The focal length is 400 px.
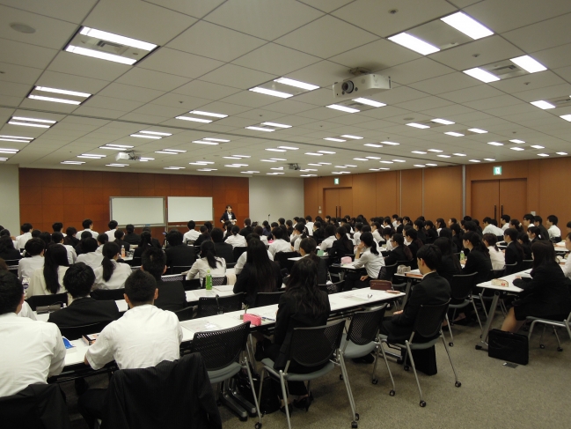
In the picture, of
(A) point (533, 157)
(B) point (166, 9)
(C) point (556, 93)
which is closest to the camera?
(B) point (166, 9)

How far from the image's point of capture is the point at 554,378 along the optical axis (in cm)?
396

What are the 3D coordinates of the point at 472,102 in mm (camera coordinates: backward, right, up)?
(-6301, 2969, 1779)

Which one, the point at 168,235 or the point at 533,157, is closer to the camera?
the point at 168,235

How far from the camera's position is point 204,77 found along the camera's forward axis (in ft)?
16.3

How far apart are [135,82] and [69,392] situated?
363 cm

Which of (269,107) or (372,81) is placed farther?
(269,107)

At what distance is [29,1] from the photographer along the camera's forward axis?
9.95 feet

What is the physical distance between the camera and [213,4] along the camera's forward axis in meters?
3.14

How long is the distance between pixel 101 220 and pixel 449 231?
13.4 m

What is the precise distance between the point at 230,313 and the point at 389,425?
1.61m

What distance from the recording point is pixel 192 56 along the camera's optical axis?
4251 mm

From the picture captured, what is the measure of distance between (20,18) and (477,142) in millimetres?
10049

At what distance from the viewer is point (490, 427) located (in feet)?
10.1

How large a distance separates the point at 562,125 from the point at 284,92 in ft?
20.6

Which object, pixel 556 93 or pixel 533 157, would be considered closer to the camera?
pixel 556 93

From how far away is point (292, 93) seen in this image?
574 cm

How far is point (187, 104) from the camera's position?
20.5 feet

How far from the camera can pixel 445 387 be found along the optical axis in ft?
12.4

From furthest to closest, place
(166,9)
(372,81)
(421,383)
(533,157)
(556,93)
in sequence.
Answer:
(533,157) > (556,93) > (372,81) > (421,383) > (166,9)

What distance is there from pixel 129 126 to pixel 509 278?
7.04 metres

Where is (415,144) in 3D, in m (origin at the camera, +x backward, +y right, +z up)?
(-10.72, 3.53, 1.88)

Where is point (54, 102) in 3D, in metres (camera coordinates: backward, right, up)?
(-5.99, -3.49, 1.69)
